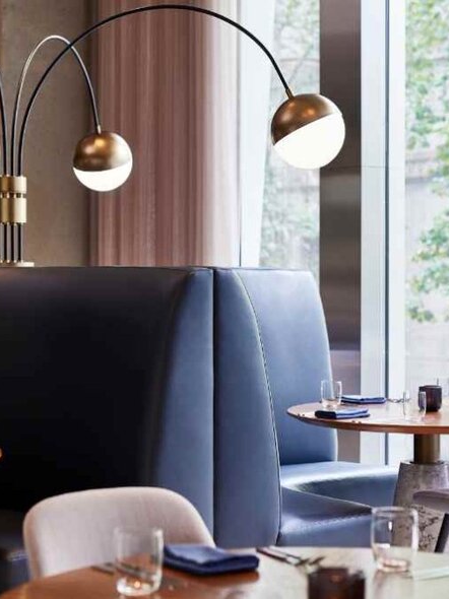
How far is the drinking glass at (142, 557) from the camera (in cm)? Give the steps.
Edges: (138, 527), (138, 596)
Physical size ≈ 10.3 cm
Size in the image = 596 − 527 = 69 px
Focal length ≈ 1180 px
Distance from the camera = focal length × physical size / size in the image = 1180 × 10.3 / 69 = 176.1 cm
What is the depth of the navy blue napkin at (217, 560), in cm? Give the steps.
Edges: (163, 556), (259, 565)
Physical size ≈ 15.7 cm
Size in the image = √((259 − 163)² + (565 − 556)²) = 96 px
Distance from the camera = focal length × physical size / size in the image = 1180 × 15.7 / 96 = 193.0 cm
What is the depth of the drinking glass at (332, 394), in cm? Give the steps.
Edges: (331, 379), (331, 409)
Physical size ≈ 11.4 cm
Size in the image = 409 − 379 = 30 px
Distance from the camera = focal length × physical size / size in the image = 1180 × 11.4 / 30 = 448.4 cm
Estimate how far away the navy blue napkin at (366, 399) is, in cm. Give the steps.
Edges: (340, 400), (386, 400)
Physical size ≈ 17.4 cm
Size in the image = 386 − 340 = 46 px
Distance from the camera = focal length × physical size / size in the image = 1180 × 17.4 / 46 = 446.3 cm
